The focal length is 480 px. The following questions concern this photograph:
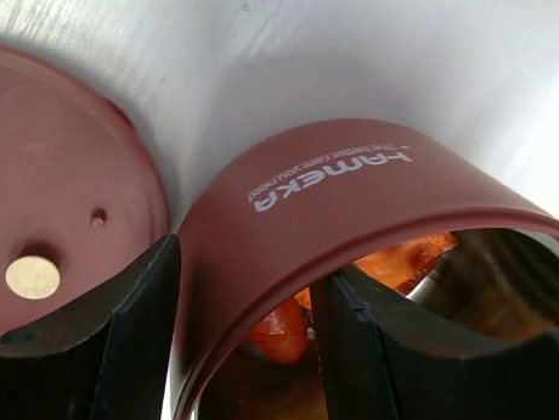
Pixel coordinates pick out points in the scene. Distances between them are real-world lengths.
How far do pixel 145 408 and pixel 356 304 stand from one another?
51mm

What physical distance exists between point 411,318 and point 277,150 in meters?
0.10

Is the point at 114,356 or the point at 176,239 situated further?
the point at 176,239

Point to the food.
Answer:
(281, 335)

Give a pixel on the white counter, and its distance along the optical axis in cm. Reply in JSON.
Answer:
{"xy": [371, 1], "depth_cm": 17.7}

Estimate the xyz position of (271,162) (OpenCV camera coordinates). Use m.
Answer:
(-0.003, -0.017, 0.166)

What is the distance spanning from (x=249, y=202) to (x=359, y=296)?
60 millimetres

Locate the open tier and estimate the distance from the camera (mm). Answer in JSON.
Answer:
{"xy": [346, 180], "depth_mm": 136}

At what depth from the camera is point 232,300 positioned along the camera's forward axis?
123 millimetres

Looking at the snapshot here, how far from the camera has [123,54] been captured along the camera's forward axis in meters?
0.16

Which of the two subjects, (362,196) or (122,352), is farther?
(362,196)

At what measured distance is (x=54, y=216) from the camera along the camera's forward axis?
0.19 metres

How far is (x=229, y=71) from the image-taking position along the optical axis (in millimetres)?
176

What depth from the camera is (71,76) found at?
0.532 ft

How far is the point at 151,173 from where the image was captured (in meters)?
0.18

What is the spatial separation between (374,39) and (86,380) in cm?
16.2

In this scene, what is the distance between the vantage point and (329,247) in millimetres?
116

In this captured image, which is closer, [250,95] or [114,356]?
[114,356]

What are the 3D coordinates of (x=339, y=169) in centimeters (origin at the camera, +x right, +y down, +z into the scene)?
(1.8, -1.2, 14.2)

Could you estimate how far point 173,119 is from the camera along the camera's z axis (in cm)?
18.0
